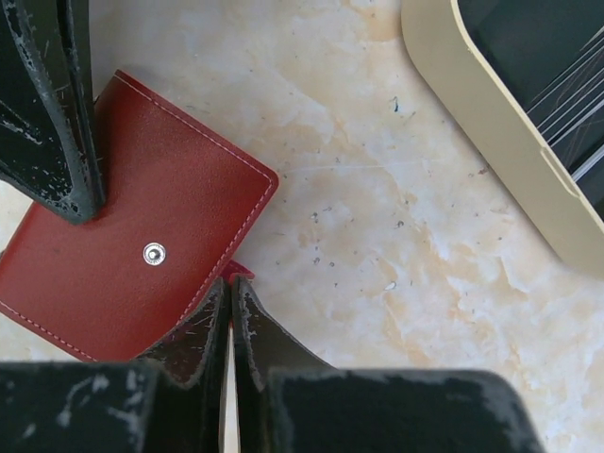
Query: How far apart sideways are the gripper tips and the red wallet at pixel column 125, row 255, and in what direction? Give it in cm.
Result: 4.1 centimeters to the left.
Query: Euclidean distance, fingertips → the tan tray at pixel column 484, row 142? Give it in cm.
Result: About 12.4 centimeters.
Query: How much approach distance remains between the fingertips and the red wallet? Give it in cm.
Result: About 1.3 centimeters.
